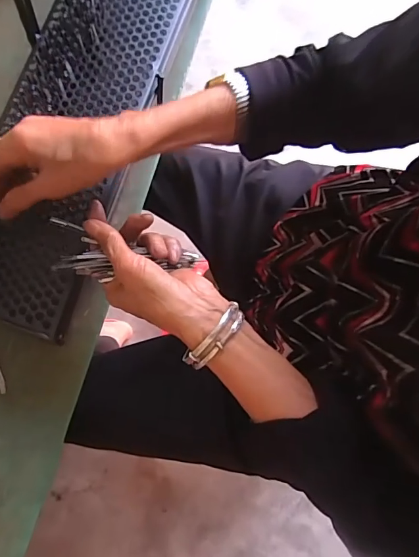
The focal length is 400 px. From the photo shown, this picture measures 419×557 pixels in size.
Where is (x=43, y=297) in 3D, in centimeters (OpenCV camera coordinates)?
(-16.4, 1.9, 37.2)

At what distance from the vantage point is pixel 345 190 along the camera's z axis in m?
0.464

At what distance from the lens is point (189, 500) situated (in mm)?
990

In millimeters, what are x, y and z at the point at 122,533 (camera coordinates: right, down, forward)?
(-214, 594, 936)

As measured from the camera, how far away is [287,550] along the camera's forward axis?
3.271 ft

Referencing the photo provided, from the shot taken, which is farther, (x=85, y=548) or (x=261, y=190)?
(x=85, y=548)

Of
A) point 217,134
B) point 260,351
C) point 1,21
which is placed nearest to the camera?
point 260,351

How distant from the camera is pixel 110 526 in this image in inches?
36.68

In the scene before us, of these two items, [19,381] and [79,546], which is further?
[79,546]

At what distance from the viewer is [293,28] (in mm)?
1307

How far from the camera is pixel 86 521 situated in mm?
921

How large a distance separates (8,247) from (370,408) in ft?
1.108

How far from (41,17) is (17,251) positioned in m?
0.360

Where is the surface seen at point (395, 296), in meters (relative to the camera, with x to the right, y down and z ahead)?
(0.121, 0.012, 0.300)

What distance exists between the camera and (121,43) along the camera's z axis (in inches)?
16.47

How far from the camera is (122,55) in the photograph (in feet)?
1.365

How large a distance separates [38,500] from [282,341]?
0.296 meters

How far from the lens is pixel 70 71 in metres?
0.405

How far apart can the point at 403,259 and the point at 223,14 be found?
4.029 ft

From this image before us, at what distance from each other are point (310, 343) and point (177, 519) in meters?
0.767

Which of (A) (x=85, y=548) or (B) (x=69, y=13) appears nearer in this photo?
(B) (x=69, y=13)

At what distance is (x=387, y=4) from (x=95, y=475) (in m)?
1.645

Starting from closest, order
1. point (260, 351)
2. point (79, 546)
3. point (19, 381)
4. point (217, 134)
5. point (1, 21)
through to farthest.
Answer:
1. point (260, 351)
2. point (217, 134)
3. point (19, 381)
4. point (1, 21)
5. point (79, 546)
